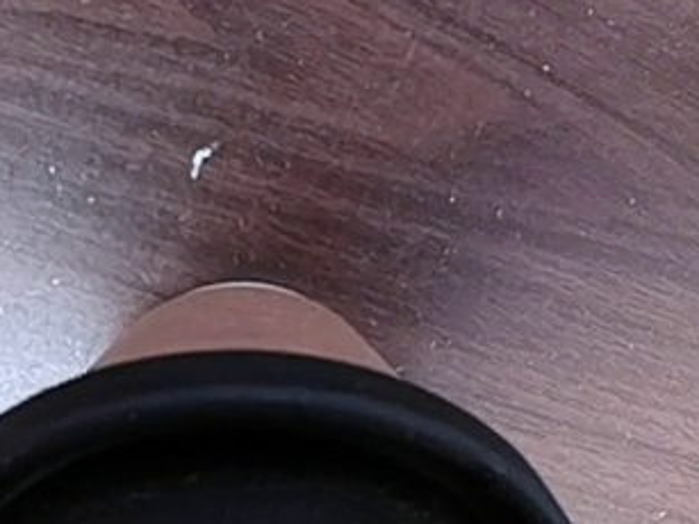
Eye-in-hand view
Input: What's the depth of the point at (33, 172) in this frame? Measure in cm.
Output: Around 15.0cm.
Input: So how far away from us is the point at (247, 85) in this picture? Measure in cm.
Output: Looks like 15.3cm.
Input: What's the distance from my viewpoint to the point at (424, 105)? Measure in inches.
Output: Roughly 6.3in from the viewpoint.
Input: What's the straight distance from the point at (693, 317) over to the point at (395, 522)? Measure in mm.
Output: Around 139mm.
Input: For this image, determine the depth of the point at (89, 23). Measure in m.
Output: That's 0.145m.
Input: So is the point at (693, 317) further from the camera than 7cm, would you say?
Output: yes
